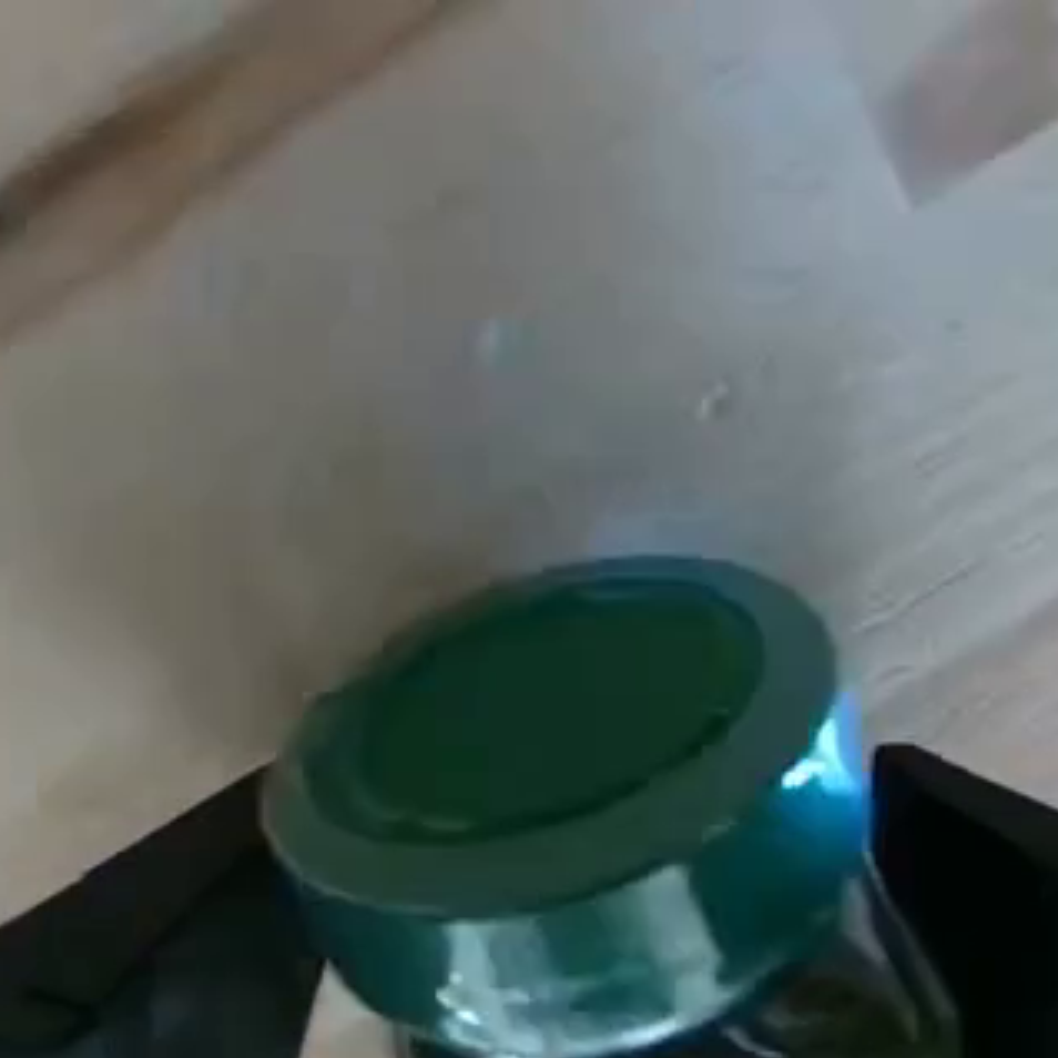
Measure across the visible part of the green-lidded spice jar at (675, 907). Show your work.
Actual size ≈ 3.8 cm
Edges: (370, 1003), (865, 848)
Size in pixels = √((865 − 370)² + (1003 − 848)²) = 519 px
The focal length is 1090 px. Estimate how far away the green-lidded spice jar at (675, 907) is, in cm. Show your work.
Depth = focal length × actual size / size in pixels = 1090 × 3.8 / 519 = 8.0 cm
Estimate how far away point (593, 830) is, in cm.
7.4
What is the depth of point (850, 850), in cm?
8.0
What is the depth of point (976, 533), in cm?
10.6
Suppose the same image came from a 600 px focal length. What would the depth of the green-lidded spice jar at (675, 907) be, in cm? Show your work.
Depth = focal length × actual size / size in pixels = 600 × 3.8 / 519 = 4.4 cm
